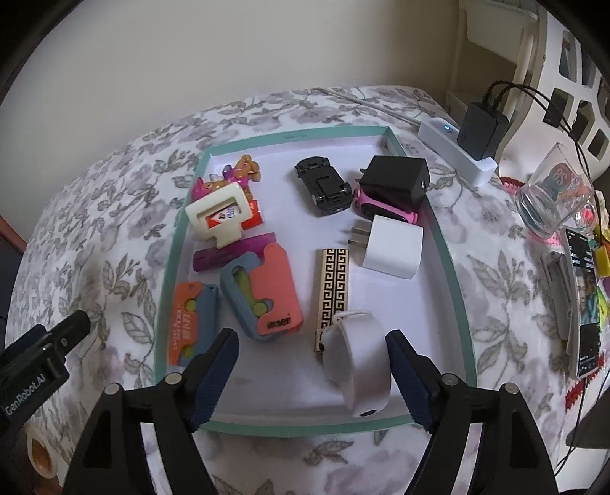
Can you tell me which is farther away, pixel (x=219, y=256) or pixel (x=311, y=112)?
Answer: I think pixel (x=311, y=112).
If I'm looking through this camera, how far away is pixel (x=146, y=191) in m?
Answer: That's 0.278 m.
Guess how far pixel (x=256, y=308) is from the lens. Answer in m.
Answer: The camera is 0.162 m from pixel (x=256, y=308).
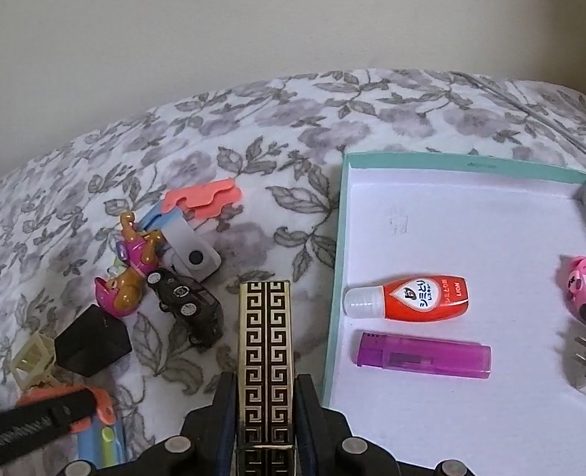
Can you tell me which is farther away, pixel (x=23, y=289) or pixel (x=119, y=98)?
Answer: I think pixel (x=119, y=98).
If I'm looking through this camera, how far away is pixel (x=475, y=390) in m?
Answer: That's 0.154 m.
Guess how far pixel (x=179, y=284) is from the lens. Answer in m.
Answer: The camera is 0.213 m from pixel (x=179, y=284).
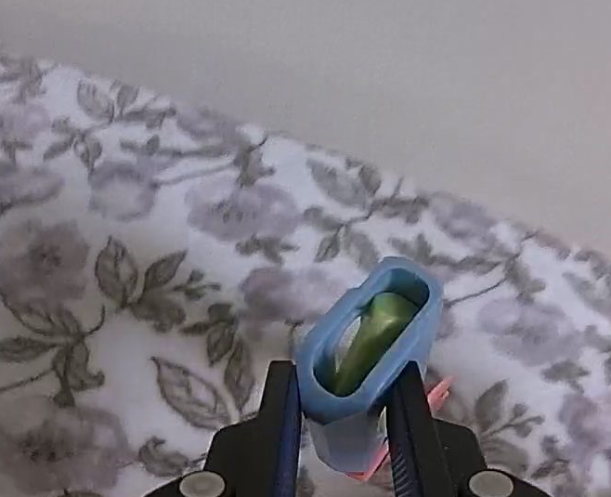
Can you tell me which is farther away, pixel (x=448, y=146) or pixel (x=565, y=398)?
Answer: I think pixel (x=448, y=146).
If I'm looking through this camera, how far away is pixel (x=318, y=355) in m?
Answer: That's 0.115 m.
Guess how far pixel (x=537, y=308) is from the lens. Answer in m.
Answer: The camera is 0.368 m from pixel (x=537, y=308).
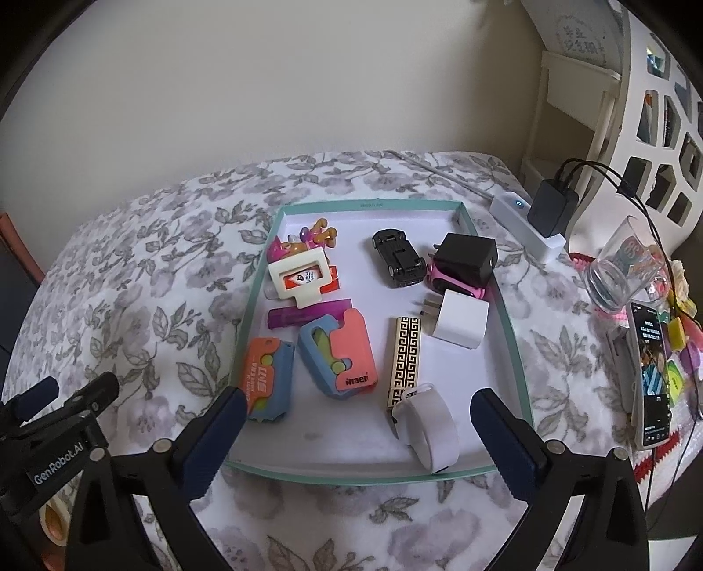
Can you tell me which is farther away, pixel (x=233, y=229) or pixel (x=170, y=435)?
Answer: I think pixel (x=233, y=229).
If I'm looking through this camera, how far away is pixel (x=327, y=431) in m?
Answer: That's 0.191 m.
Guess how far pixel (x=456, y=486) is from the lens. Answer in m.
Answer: The camera is 0.160 m from pixel (x=456, y=486).
